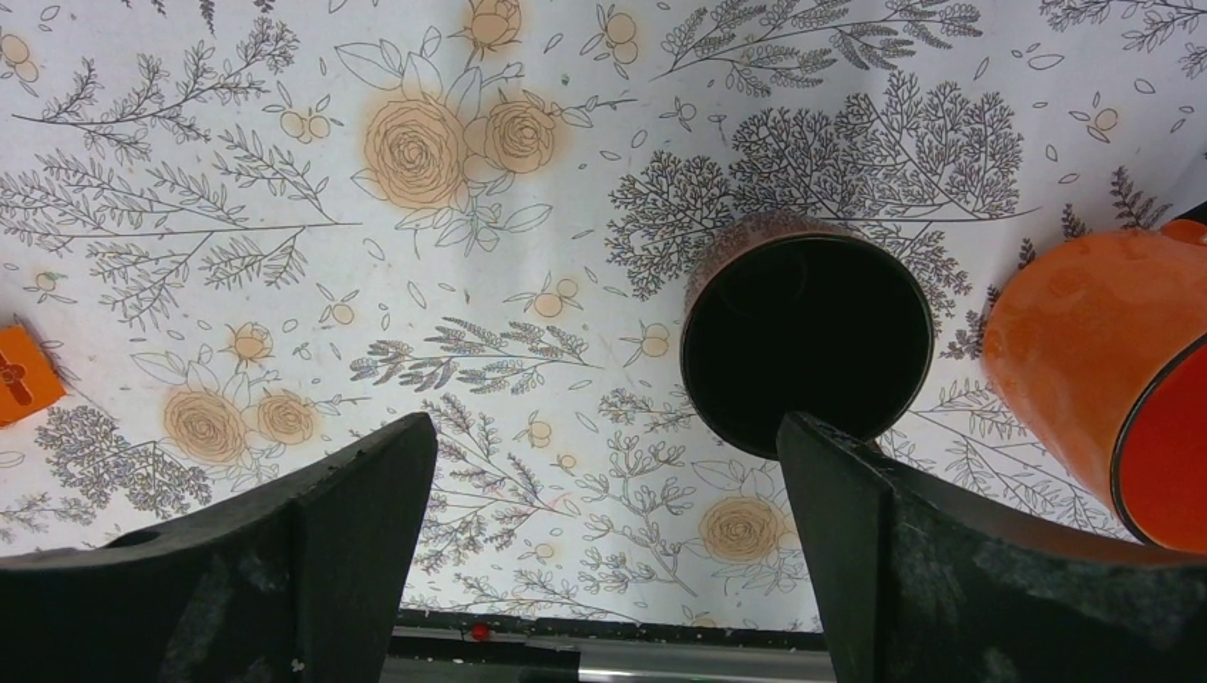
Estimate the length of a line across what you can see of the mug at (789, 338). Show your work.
Real size ≈ 6.7 cm
Opposite edges: (686, 312), (925, 372)
Size in the image = √((925 - 686)² + (372 - 312)²) = 246 px
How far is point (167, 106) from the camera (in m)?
0.234
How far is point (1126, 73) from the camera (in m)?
0.210
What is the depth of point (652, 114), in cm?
22.5
